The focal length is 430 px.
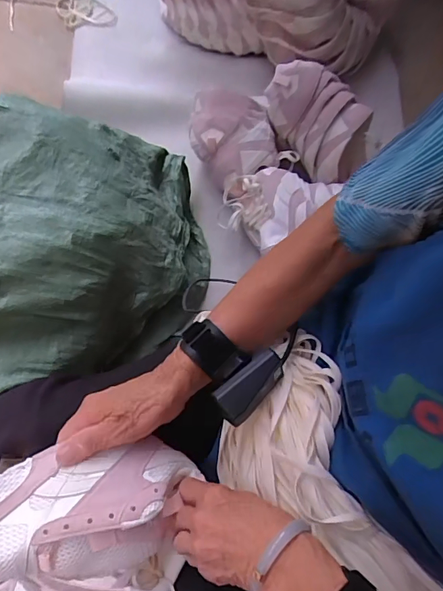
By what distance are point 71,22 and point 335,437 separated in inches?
50.17

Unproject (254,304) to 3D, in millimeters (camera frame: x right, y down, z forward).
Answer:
(29, 8, 380)

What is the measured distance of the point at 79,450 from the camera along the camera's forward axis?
1.161ft

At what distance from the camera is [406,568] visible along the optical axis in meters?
0.359

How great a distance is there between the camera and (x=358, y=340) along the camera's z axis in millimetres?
351

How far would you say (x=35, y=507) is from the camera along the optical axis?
1.107ft

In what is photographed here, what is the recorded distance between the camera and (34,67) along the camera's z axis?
1.111 metres

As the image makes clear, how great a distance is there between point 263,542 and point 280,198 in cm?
62.7

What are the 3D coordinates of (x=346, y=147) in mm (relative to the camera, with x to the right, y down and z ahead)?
(242, -287, 856)

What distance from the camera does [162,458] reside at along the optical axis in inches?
15.07

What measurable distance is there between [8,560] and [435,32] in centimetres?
137.9

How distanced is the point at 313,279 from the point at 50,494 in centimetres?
28.9

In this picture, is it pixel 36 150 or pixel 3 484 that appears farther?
pixel 36 150

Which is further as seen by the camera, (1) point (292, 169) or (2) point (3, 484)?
(1) point (292, 169)

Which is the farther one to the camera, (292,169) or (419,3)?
(419,3)

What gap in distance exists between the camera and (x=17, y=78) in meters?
1.113

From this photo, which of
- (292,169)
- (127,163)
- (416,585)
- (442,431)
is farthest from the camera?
(292,169)

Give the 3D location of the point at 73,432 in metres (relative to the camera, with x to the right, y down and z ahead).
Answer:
(-0.126, 0.117, 0.364)

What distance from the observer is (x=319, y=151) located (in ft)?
2.840

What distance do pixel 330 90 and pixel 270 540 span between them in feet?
2.677

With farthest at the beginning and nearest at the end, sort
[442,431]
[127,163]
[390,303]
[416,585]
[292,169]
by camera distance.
1. [292,169]
2. [127,163]
3. [416,585]
4. [390,303]
5. [442,431]

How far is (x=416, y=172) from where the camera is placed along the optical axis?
1.025 ft

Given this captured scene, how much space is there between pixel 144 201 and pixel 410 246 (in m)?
0.495
